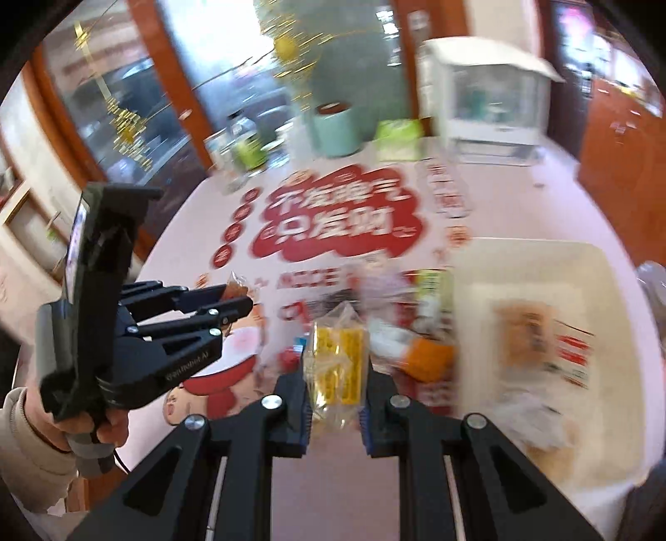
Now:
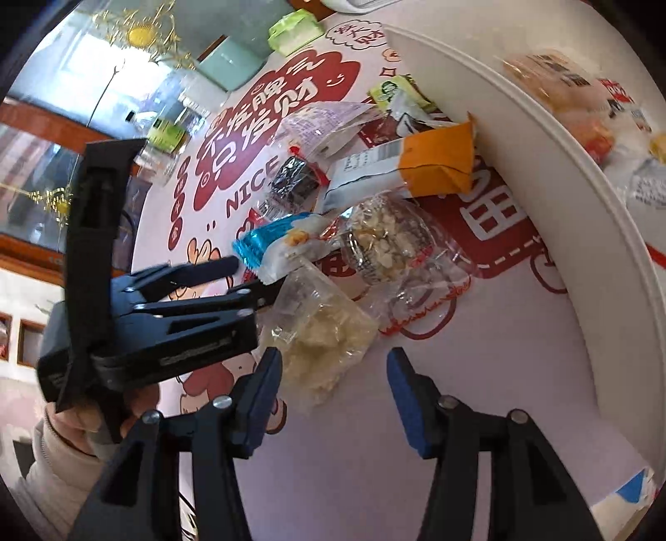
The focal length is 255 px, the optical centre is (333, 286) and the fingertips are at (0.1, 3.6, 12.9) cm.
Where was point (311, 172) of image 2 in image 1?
[357, 311]
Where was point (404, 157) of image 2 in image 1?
[407, 349]
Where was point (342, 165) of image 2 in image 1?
[376, 323]
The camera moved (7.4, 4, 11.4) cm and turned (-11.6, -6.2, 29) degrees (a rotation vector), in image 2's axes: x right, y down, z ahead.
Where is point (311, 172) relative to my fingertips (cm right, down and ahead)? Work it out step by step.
Match in image 1: (357, 311)
Lens distortion: too large to triangulate
Estimated depth ≈ 19.6 cm
Right of the camera ≈ -1.8 cm
Down from the camera ≈ -9.5 cm
From the fingertips = (right, down, depth) − fingertips = (-1.8, -9.5, 19.6) − (0.1, 3.6, 12.9) = (-1.9, -13.1, 6.7) cm
Would closing now pinch that exact spot? no
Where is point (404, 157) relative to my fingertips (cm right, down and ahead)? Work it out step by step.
Match in image 1: (407, 349)
Lens distortion: too large to triangulate
Estimated depth ≈ 12.9 cm
Right of the camera ≈ 4.0 cm
Down from the camera ≈ -7.4 cm
From the fingertips = (right, down, depth) − fingertips = (4.0, -7.4, 12.9) − (0.1, 3.6, 12.9) = (3.9, -11.0, 0.0) cm
Would closing now pinch that exact spot? no
